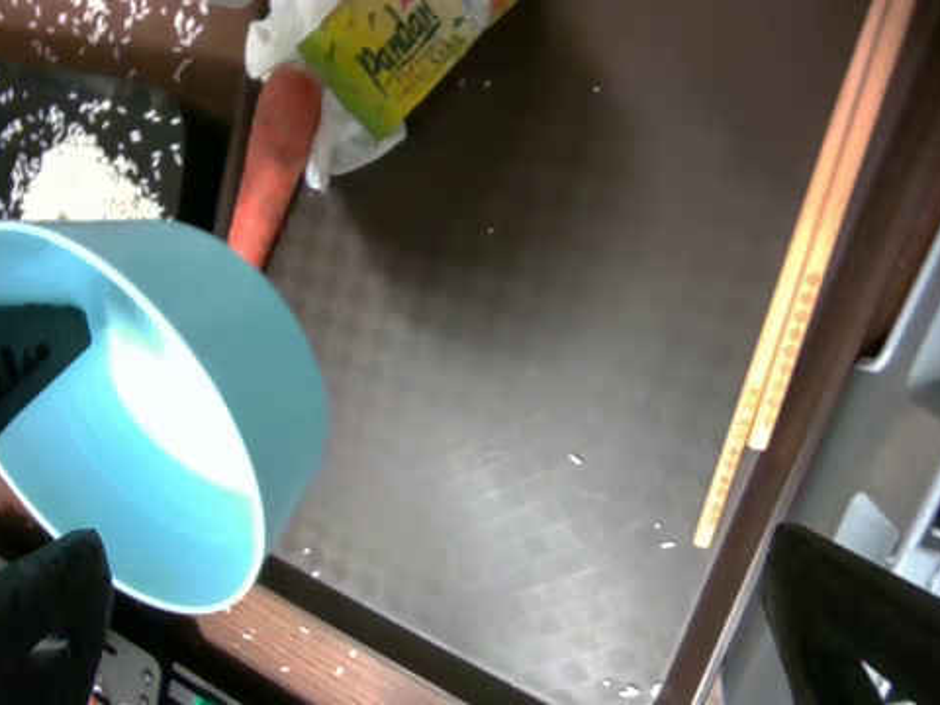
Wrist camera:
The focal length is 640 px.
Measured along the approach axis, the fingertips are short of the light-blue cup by 13 cm.
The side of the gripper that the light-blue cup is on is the left.
